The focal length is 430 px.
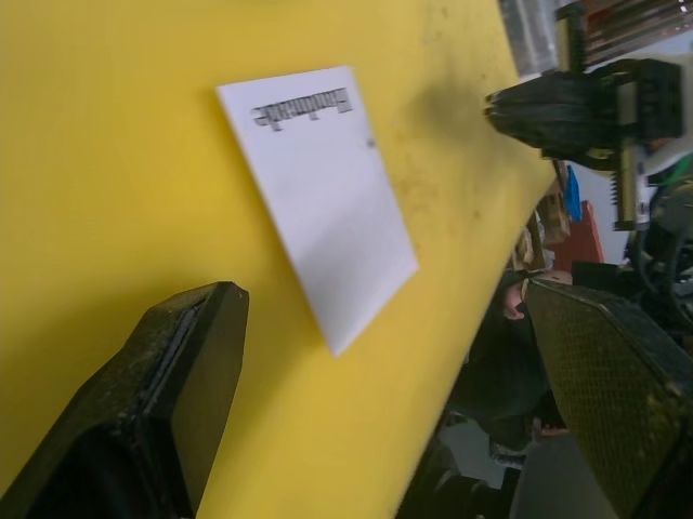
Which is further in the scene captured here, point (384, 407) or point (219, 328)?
point (384, 407)

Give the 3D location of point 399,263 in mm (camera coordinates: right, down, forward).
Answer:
(21, 2, 169)

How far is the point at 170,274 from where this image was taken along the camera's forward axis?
9.9cm

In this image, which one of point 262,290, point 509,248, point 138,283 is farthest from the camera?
point 509,248

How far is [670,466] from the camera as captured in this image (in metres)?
0.058

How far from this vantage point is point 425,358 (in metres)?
0.192

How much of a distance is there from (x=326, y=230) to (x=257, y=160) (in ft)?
0.106

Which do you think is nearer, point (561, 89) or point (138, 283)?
point (138, 283)

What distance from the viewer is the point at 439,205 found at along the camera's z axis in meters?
0.224

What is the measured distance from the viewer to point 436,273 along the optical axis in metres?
0.212

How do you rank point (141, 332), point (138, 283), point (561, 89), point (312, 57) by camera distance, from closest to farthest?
point (141, 332)
point (138, 283)
point (312, 57)
point (561, 89)

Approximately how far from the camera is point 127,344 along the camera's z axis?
0.067 metres

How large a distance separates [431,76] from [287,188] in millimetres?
158

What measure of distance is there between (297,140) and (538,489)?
0.273 m

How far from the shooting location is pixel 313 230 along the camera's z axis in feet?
0.424

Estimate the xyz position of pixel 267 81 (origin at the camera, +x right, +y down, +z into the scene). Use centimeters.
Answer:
(-2.3, -5.0, 12.2)

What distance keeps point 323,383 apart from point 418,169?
0.120 metres

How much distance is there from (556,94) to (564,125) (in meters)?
0.014

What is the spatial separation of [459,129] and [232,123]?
0.186 m

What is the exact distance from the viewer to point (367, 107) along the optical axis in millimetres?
182

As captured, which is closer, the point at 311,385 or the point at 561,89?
the point at 311,385

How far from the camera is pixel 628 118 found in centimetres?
20.1

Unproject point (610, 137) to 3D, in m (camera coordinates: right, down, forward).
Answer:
(0.128, -0.058, 0.206)
